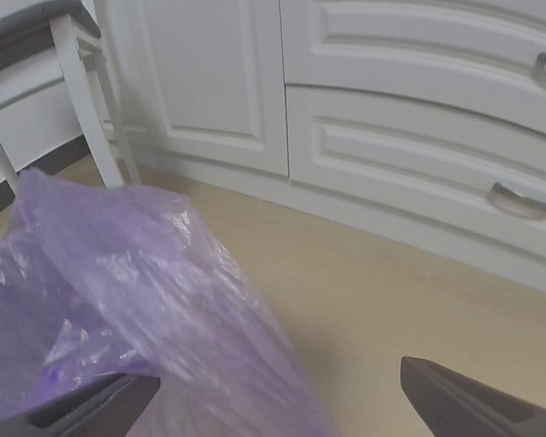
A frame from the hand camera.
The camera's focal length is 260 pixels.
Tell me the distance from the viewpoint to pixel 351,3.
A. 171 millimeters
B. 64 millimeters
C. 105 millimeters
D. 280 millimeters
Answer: D
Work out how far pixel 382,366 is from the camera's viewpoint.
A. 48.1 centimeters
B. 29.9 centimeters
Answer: B
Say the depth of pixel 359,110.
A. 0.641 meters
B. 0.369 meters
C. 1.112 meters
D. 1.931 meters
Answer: B
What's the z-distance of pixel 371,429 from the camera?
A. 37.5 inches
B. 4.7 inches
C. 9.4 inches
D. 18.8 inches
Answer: C
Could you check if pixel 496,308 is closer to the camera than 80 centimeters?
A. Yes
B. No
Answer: A
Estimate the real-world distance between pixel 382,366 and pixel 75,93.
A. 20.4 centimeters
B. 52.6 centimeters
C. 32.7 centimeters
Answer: B
